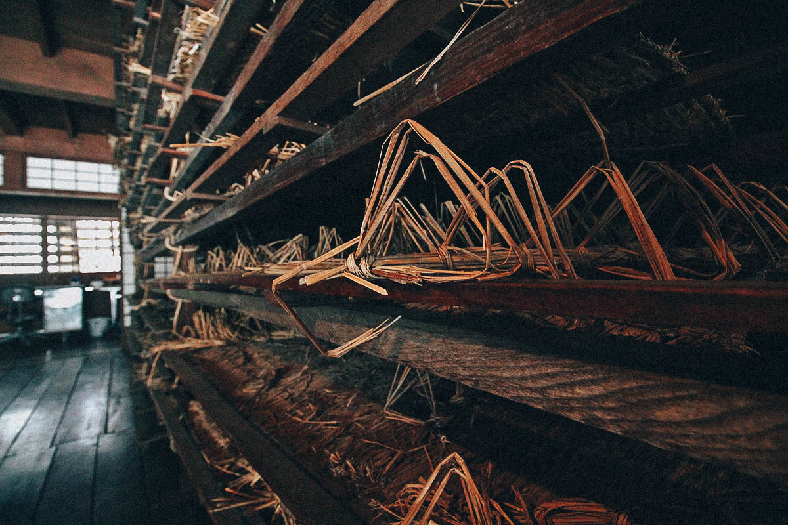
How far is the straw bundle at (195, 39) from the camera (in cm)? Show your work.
Edges: (202, 9), (182, 83)
Physical size ≈ 33.7 cm
Size in pixels = sqrt((202 - 182)^2 + (83 - 9)^2) = 77 px
Focal length ≈ 350 px
Depth = focal length * physical size / size in pixels = 350 * 33.7 / 77 = 153.2 cm
